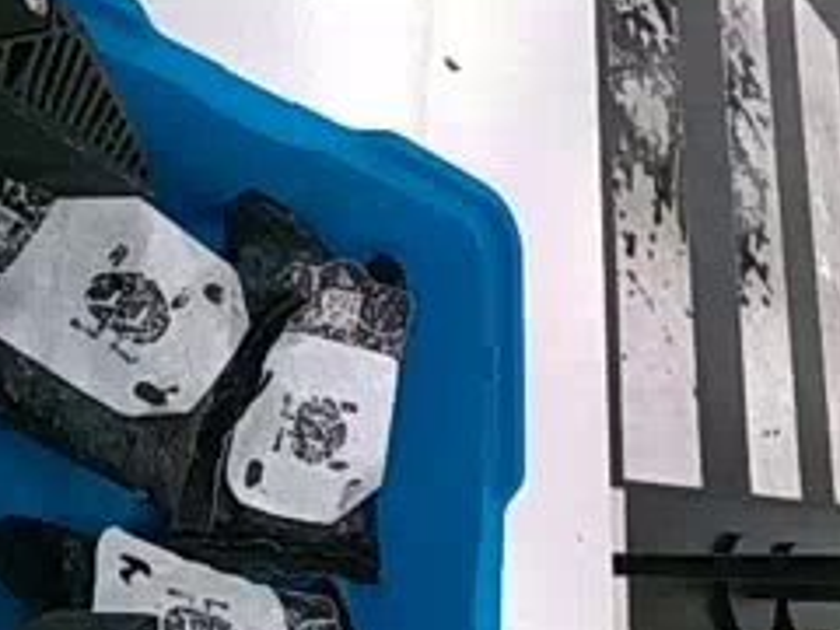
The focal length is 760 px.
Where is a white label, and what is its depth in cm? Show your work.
Position in the image: (309, 446)
Edges: (293, 515), (335, 345)
Size in pixels = √((335 − 293)² + (515 − 345)²) = 175 px
Real size ≈ 6.4 cm
Depth = focal length × real size / size in pixels = 760 × 6.4 / 175 = 27.8 cm
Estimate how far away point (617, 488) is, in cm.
182.1
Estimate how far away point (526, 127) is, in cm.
45.5
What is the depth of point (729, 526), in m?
2.208
